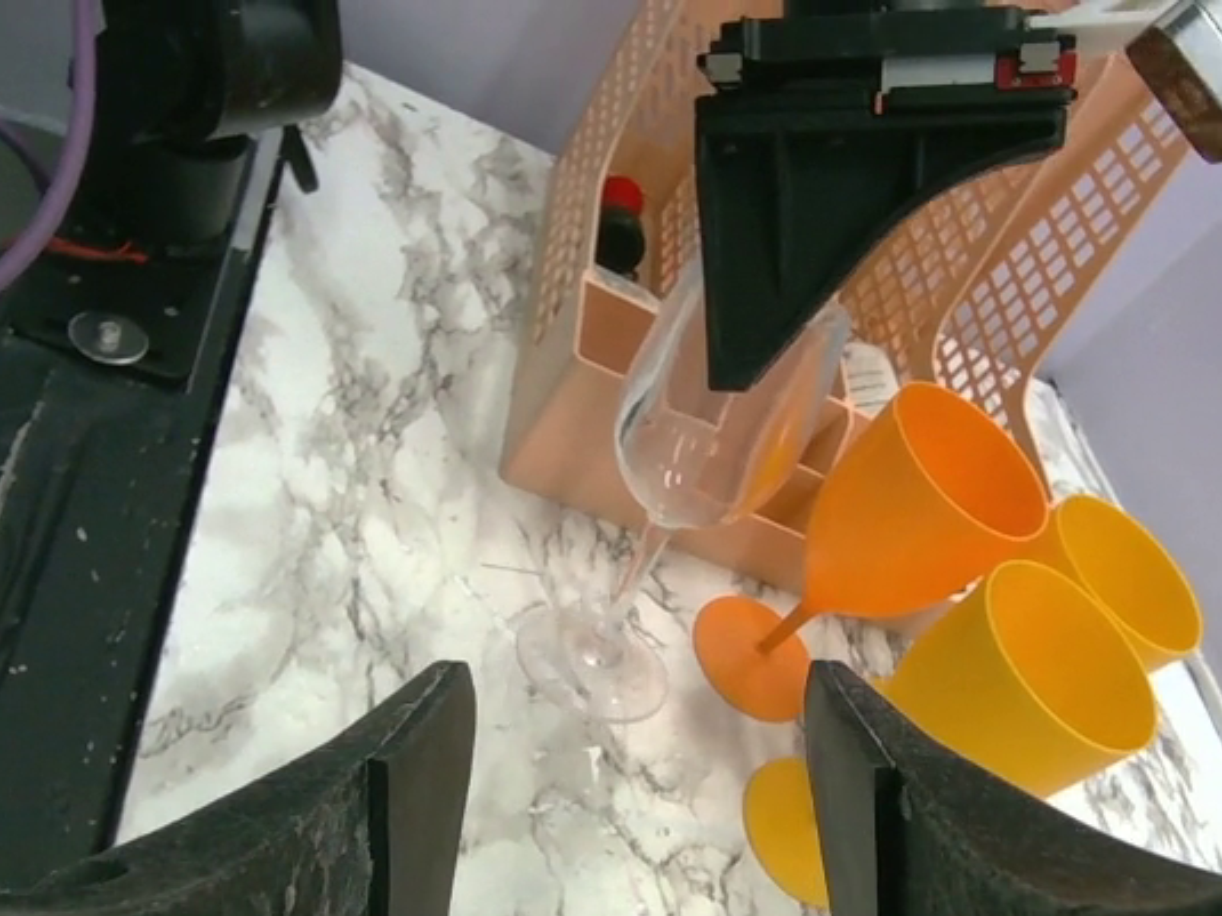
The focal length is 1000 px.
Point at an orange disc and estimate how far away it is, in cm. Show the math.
Location: (777, 809)
Edges: (770, 763), (793, 896)
Size in pixels = √((793 − 770)² + (896 − 763)²) = 135 px
Real size ≈ 6.2 cm
Distance from the camera = focal length × real size / size in pixels = 1000 × 6.2 / 135 = 45.9 cm
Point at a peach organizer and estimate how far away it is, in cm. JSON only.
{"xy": [960, 250], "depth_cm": 65.6}
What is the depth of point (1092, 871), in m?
0.069
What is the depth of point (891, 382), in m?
0.643
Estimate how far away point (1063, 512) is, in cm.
44.2
